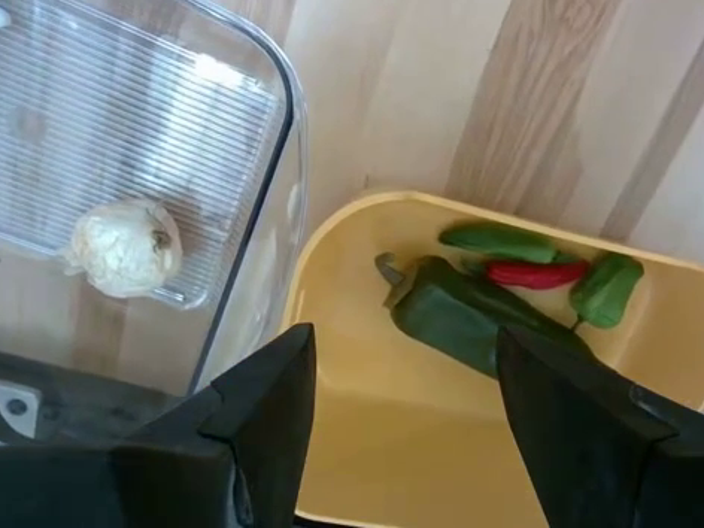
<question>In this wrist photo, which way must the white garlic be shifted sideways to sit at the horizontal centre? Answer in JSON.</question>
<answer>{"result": "right"}</answer>
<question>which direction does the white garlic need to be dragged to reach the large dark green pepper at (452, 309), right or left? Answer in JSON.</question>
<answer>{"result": "right"}</answer>
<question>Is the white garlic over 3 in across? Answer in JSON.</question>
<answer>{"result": false}</answer>
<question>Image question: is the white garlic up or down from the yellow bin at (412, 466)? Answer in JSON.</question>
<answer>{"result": "up"}</answer>
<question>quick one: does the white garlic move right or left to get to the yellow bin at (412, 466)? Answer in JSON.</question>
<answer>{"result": "right"}</answer>
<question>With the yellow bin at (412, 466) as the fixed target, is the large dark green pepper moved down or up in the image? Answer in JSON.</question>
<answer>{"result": "down"}</answer>
